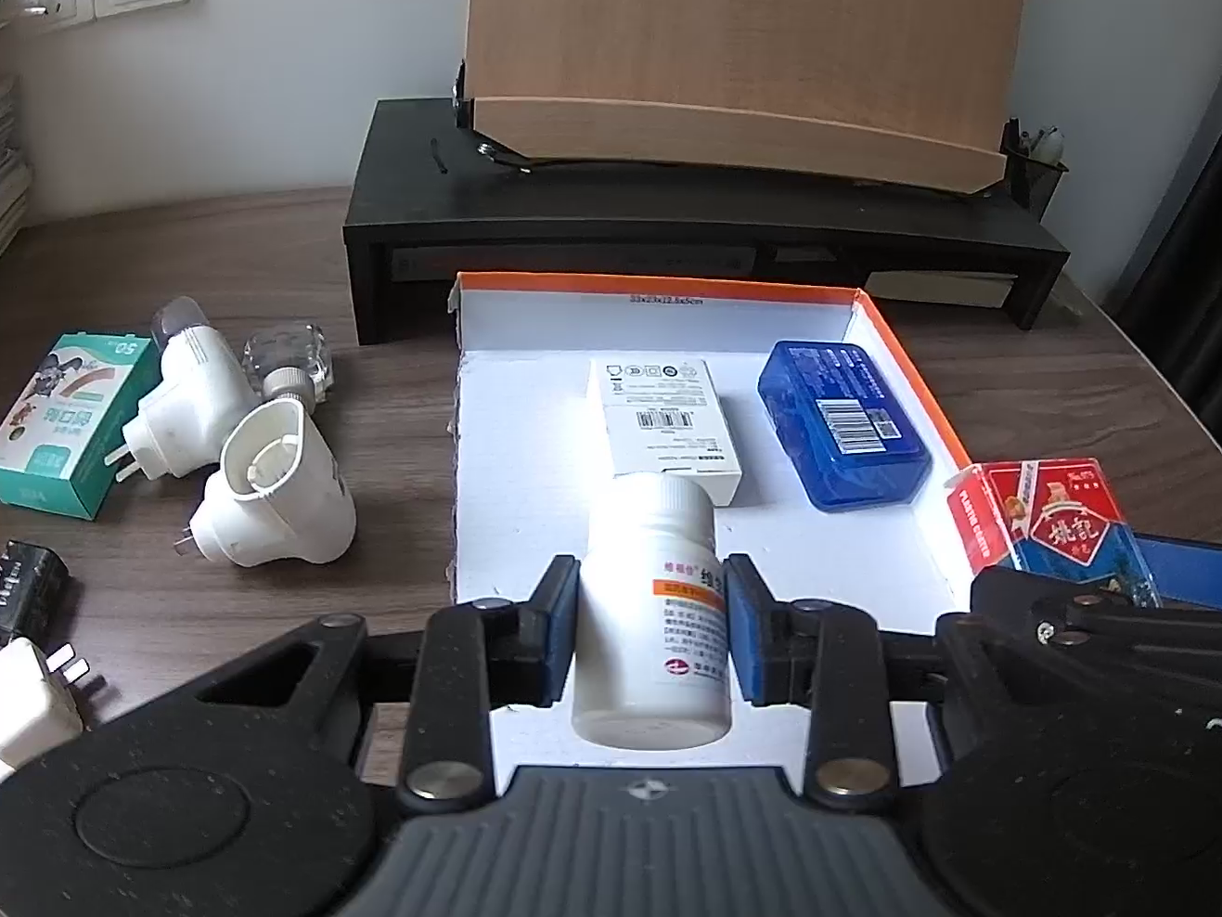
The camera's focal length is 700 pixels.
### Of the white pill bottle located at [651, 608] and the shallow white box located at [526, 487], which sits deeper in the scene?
The shallow white box.

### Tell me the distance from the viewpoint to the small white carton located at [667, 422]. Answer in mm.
316 mm.

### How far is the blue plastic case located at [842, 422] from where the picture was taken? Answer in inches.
12.8 in.

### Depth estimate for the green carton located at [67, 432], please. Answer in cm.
24.3 cm.

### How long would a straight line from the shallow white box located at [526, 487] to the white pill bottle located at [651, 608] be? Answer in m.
0.190 m.

